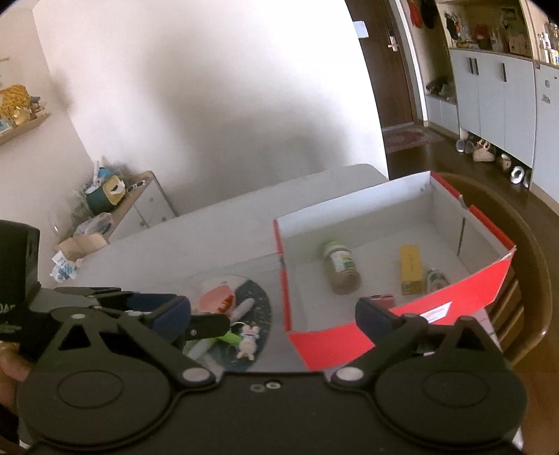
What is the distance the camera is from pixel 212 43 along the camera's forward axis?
3.124 feet

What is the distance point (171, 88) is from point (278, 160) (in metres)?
0.69

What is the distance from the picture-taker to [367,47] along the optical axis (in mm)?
2081

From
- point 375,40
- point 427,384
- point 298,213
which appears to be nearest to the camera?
point 427,384

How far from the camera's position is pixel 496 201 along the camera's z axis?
1.164 ft

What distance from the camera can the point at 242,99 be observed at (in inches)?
45.08

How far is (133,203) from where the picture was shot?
110.6 cm

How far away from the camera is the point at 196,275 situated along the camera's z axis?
0.54m

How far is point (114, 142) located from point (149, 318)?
1.52 meters

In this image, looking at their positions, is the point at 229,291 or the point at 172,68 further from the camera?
the point at 172,68

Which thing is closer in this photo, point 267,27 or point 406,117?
point 267,27

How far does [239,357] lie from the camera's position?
1.115 ft

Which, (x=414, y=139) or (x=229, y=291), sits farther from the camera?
(x=414, y=139)

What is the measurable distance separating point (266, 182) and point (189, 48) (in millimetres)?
843

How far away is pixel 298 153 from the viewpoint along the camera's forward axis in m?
1.33

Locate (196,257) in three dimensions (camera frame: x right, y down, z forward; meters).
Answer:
(-0.185, 0.039, 0.594)

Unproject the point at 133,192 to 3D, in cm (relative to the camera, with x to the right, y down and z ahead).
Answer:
(-74.1, -25.4, 120.8)

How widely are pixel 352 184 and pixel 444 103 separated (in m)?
2.41

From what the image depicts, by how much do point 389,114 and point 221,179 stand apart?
226.2 centimetres

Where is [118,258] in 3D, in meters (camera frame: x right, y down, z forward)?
(-0.506, 0.058, 0.737)

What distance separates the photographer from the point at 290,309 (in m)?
0.27

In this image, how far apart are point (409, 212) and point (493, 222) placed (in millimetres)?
192

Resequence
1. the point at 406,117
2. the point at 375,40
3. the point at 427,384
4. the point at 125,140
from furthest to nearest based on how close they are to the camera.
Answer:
the point at 406,117 → the point at 375,40 → the point at 125,140 → the point at 427,384
